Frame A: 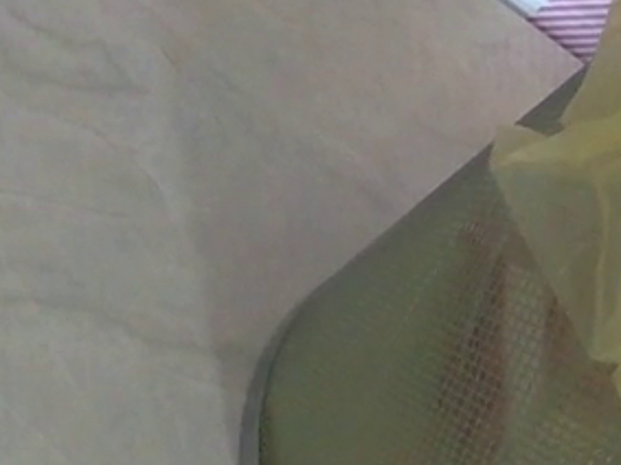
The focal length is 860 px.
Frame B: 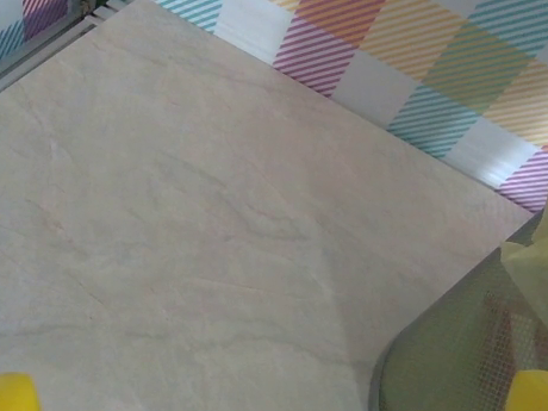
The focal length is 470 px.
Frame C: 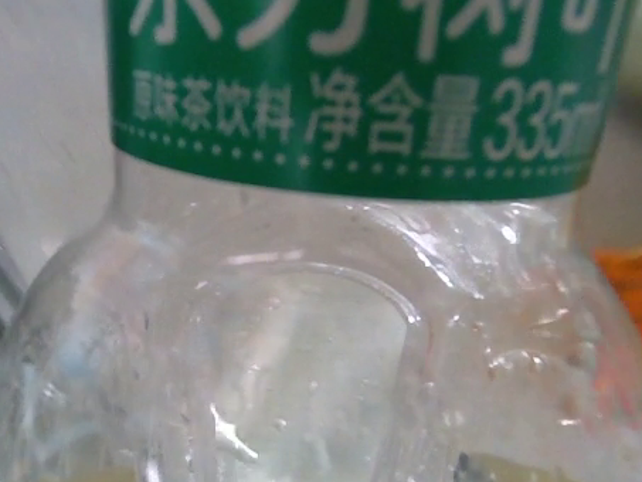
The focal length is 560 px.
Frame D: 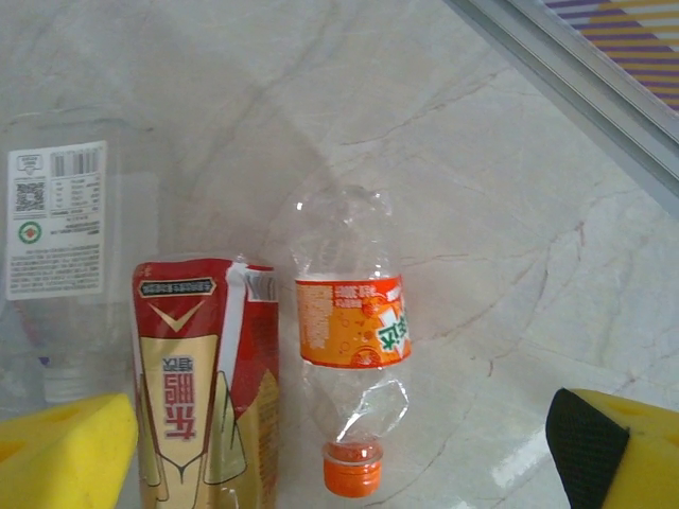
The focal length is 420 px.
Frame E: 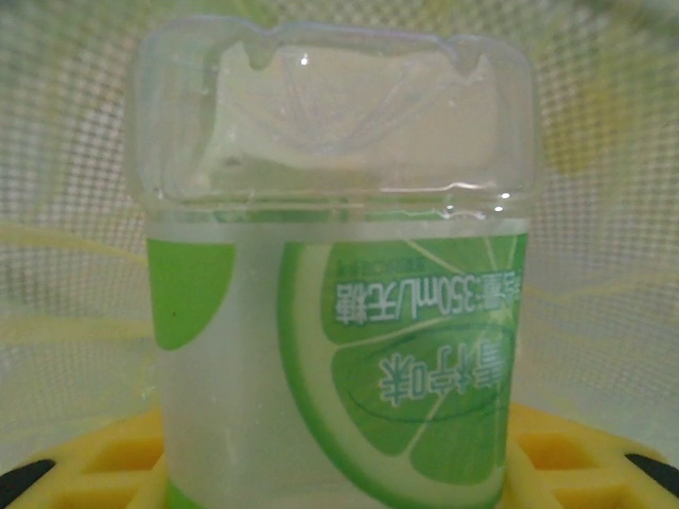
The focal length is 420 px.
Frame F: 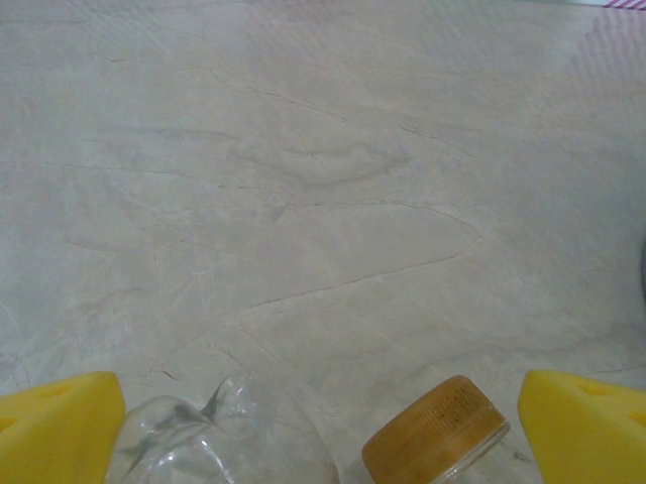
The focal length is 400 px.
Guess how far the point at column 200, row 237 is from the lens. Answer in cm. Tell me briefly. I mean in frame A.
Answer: Roughly 39.1 centimetres.
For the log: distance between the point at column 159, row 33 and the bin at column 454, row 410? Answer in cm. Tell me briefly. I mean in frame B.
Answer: Just about 51.5 centimetres.
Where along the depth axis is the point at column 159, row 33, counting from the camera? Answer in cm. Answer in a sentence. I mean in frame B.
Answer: The depth is 58.0 centimetres.
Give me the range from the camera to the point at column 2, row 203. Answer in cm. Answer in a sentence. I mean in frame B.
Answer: The point at column 2, row 203 sits about 37.3 centimetres away.
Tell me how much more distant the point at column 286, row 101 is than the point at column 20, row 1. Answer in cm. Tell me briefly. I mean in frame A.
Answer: Looks like 6.1 centimetres.
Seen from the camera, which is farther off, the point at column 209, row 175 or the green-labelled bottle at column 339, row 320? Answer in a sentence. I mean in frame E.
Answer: It would be the point at column 209, row 175.
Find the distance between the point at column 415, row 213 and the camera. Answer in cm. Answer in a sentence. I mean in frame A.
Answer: The point at column 415, row 213 sits about 32.1 centimetres away.
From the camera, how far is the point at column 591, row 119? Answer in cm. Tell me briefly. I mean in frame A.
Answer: Somewhere near 19.6 centimetres.
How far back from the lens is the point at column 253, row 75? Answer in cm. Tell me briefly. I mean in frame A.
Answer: Looks like 44.8 centimetres.
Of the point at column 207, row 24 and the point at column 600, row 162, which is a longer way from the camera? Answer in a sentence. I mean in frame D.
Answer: The point at column 207, row 24 lies farther out.
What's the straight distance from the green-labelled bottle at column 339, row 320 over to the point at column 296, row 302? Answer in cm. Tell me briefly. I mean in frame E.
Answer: Roughly 0.6 centimetres in a straight line.
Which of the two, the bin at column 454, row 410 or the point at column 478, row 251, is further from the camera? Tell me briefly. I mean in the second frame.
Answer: The point at column 478, row 251, I'd say.
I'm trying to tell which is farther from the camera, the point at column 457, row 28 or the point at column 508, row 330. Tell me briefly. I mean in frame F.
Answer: Looks like the point at column 457, row 28.
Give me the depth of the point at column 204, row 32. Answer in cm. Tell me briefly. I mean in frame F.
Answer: 29.8 centimetres.
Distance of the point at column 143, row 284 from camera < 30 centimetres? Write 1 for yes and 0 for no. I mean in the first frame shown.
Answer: 0
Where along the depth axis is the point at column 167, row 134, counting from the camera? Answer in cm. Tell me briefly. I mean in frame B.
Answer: Close to 48.4 centimetres.
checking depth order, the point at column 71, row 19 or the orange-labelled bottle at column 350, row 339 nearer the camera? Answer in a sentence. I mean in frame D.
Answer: The orange-labelled bottle at column 350, row 339 is nearer the lens.
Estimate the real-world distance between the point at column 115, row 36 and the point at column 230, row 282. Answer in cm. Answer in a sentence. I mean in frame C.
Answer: It comes to 12.0 centimetres.
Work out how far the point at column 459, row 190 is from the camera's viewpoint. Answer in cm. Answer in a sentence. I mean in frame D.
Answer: I'd estimate 25.1 centimetres.
